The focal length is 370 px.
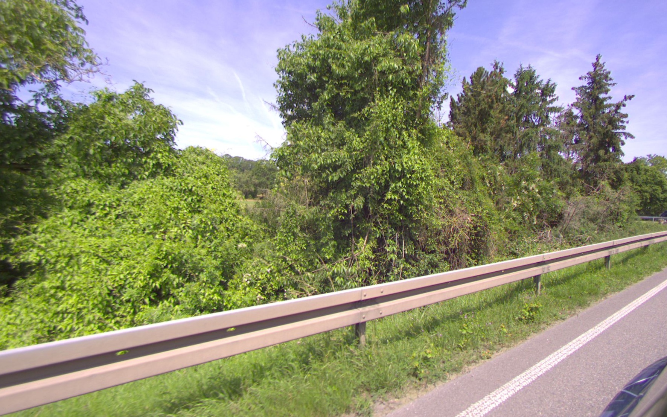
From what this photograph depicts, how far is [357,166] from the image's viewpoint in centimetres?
778

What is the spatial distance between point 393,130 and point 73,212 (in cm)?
625

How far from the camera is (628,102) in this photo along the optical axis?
79.8 ft

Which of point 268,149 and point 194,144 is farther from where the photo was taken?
point 194,144

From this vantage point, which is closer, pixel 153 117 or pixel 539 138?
pixel 153 117

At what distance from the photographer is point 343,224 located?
326 inches

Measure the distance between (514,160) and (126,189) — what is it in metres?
21.6

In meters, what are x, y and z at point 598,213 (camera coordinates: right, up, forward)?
(15.46, -0.30, 21.82)

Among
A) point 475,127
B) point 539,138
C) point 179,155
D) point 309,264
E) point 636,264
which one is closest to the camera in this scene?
point 179,155

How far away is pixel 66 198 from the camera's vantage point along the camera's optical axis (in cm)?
657

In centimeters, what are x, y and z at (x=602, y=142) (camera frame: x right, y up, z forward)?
(2011, 478, 2796)

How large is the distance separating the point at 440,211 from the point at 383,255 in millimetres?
3754

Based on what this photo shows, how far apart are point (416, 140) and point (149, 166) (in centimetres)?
553

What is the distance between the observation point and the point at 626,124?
24452 mm

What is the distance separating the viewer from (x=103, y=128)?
7.07 m

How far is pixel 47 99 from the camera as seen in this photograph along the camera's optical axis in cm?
804

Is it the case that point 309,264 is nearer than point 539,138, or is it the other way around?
point 309,264

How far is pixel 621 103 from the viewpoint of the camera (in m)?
24.6

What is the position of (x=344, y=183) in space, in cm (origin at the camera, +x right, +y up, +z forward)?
(25, 52, 804)

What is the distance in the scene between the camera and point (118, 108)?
796 cm

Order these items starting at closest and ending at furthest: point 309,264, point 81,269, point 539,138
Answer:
1. point 81,269
2. point 309,264
3. point 539,138

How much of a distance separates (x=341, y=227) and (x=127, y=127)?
4.76 meters

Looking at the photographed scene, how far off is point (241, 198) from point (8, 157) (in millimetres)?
4555
